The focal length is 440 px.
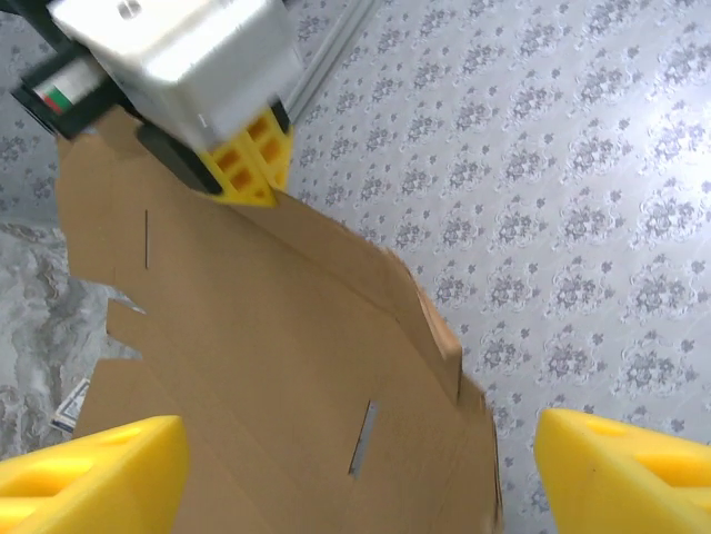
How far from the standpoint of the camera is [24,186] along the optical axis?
72.6cm

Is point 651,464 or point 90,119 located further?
point 90,119

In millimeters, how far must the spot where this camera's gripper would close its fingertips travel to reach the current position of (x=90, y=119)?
135

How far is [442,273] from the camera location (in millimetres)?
662

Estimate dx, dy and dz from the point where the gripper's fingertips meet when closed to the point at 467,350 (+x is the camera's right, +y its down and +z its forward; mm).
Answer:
(158, 85, 535)

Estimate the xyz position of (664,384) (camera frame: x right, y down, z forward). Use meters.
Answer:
(0.343, 0.130, 0.478)

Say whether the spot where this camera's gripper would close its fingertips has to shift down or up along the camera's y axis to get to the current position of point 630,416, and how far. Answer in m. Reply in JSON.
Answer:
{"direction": "down", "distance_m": 0.137}

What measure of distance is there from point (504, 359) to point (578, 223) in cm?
20.4

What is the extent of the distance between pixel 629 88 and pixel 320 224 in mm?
507

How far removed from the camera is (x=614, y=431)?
78mm

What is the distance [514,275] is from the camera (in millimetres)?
592

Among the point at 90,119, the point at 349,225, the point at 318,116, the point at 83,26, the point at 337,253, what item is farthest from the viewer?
the point at 318,116

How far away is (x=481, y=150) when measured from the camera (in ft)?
2.083

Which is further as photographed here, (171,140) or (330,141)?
(330,141)

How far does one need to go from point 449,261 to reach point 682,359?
0.306 m

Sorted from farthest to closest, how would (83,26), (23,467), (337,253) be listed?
1. (337,253)
2. (83,26)
3. (23,467)

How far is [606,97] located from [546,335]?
30.8 cm

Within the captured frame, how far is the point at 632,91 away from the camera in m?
0.517

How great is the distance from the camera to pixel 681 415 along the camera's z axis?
1.531 feet

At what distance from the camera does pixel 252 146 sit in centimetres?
19.1

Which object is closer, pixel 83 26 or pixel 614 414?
pixel 83 26

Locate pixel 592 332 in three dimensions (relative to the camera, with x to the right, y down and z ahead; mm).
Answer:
(288, 79, 527)

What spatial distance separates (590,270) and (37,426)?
69.9 centimetres

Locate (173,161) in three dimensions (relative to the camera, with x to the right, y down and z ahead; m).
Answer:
(-0.075, -0.043, 0.178)

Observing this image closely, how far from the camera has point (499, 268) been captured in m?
0.607

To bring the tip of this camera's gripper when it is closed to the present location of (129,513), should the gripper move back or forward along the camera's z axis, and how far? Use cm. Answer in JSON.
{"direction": "back", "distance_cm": 2.1}
